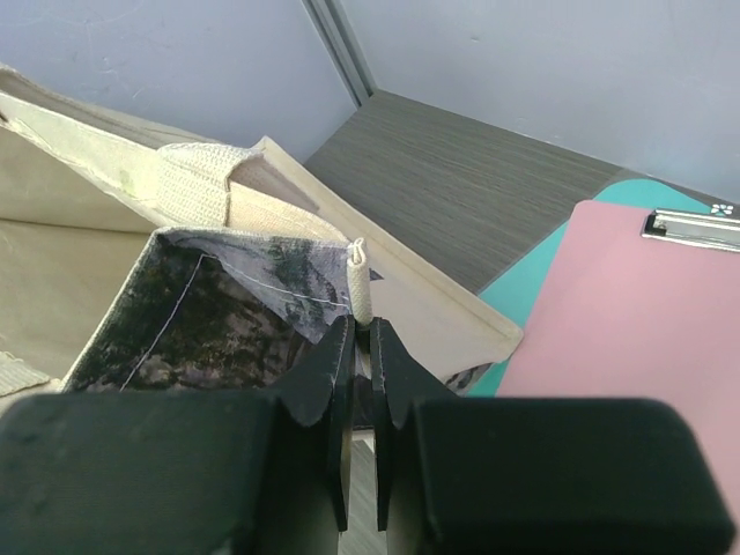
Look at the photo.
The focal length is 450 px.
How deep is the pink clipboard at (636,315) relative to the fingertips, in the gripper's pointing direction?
0.118m
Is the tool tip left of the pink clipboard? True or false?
true
